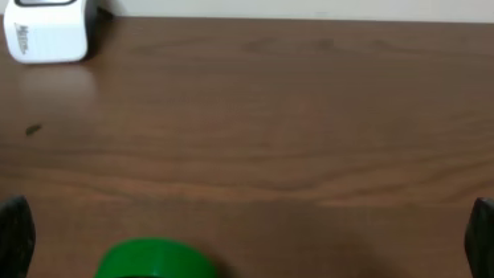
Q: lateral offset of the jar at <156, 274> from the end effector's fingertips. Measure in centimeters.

4.1 cm to the left

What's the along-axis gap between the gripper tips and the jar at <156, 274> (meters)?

0.070 m

